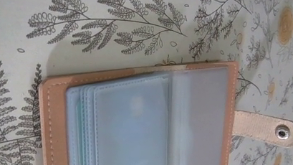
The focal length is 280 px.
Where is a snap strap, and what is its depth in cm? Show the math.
Location: (267, 129)
Edges: (262, 140), (268, 116)
Size in the image = sqrt((268 - 262)^2 + (140 - 116)^2) = 25 px
True size ≈ 2.0 cm
Distance = focal length * true size / size in the image = 280 * 2.0 / 25 = 22.4 cm
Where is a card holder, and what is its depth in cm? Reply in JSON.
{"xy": [142, 134], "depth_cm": 15.7}
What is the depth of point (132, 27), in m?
0.157
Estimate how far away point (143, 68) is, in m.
0.166
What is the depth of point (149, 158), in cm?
16.4
